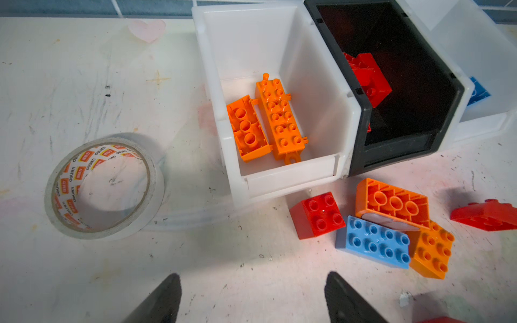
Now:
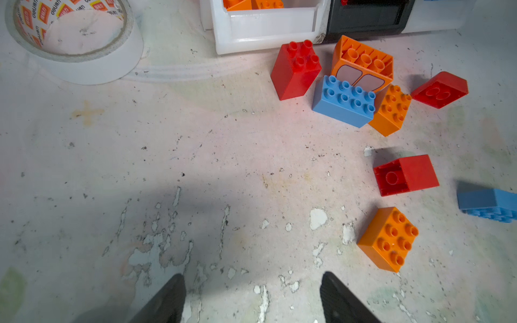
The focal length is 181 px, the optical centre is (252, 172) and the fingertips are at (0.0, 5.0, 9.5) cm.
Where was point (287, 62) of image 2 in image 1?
[307, 221]
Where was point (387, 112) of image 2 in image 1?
[425, 260]
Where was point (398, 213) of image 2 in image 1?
out of view
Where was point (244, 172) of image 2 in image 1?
out of view
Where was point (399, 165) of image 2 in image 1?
out of view
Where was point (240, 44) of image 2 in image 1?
[257, 198]
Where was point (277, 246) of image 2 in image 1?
out of view
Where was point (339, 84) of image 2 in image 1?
[366, 228]
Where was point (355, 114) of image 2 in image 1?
[386, 263]
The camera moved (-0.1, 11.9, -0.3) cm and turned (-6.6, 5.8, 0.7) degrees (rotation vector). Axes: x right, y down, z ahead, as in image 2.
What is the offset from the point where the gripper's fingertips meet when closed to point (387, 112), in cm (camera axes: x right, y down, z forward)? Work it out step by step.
In image 1: (425, 260)
Lens distortion: small, but non-square pixels can throw off triangulation
Depth: about 20.1 cm
Right of the camera: about 15.0 cm
Down from the camera: about -6.3 cm
Offset = (right, down, depth) - fingertips = (15.0, -6.3, 20.1) - (0.0, 5.0, 9.5) = (15.0, -11.3, 10.6) cm
Between the fingers? no
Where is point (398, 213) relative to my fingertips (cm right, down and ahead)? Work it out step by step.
In image 1: out of view, so can't triangulate
Depth: about 17.3 cm
Right of the camera: about 13.9 cm
Down from the camera: about 3.6 cm
Offset = (right, down, depth) - fingertips = (13.9, 3.6, 17.3) - (0.0, 5.0, 9.5) = (13.9, -1.4, 7.8) cm
Between the fingers? no
